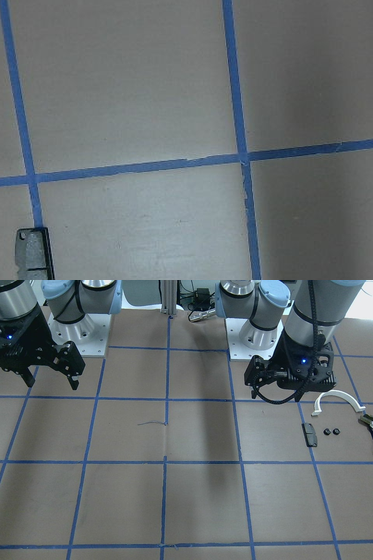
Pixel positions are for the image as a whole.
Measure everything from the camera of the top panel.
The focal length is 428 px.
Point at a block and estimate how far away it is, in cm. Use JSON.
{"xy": [34, 265], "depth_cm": 48.1}
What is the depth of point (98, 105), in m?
0.47
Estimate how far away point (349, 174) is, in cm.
47.0
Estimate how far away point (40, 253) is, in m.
0.48
